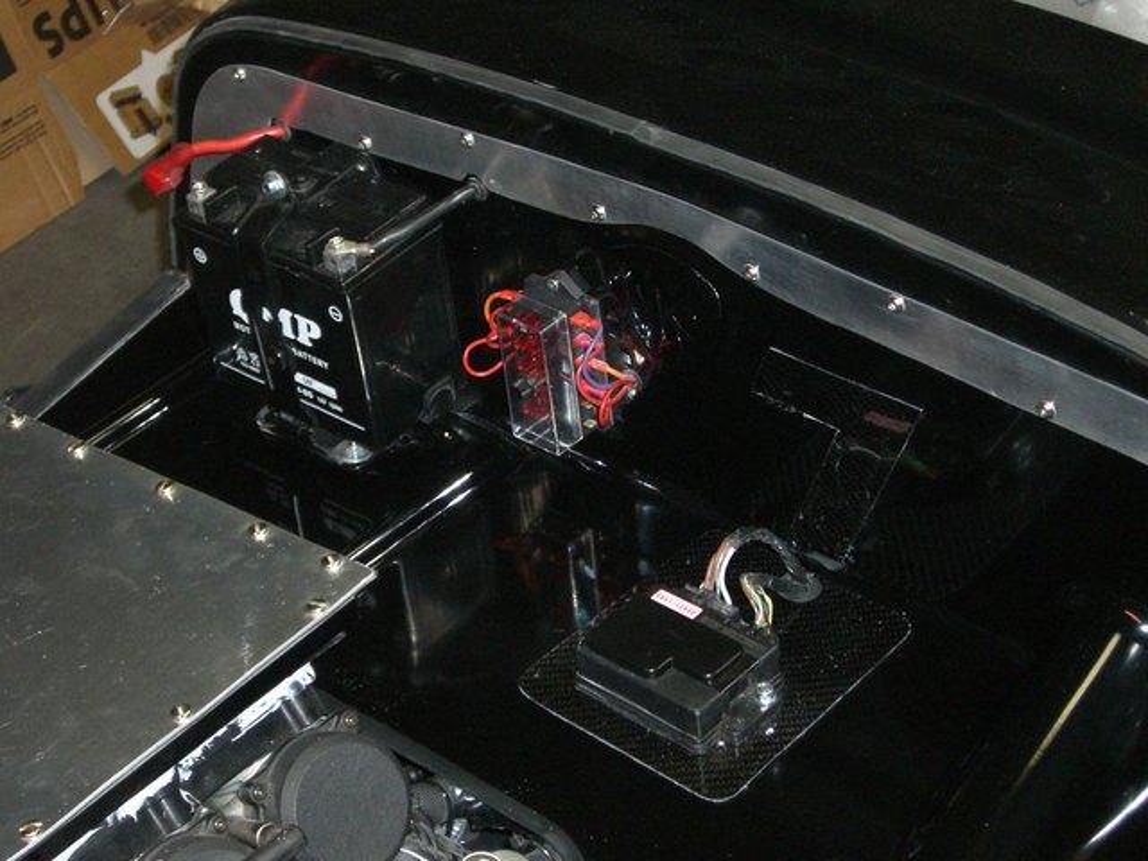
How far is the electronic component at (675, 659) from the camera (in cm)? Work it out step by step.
Edges: (598, 618), (746, 702)
Real size ≈ 9.4 cm
Apparent size = √((746 − 598)² + (702 − 618)²) = 170 px
Focal length ≈ 2620 px
Depth = focal length × real size / apparent size = 2620 × 9.4 / 170 = 144.9 cm
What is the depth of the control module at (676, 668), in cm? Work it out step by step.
Edges: (598, 618), (739, 702)
Real size ≈ 9.1 cm
Apparent size = √((739 − 598)² + (702 − 618)²) = 164 px
Depth = focal length × real size / apparent size = 2620 × 9.1 / 164 = 145.4 cm
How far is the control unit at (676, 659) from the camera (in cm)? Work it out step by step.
Edges: (594, 621), (746, 708)
Real size ≈ 9.6 cm
Apparent size = √((746 − 594)² + (708 − 621)²) = 175 px
Depth = focal length × real size / apparent size = 2620 × 9.6 / 175 = 143.7 cm
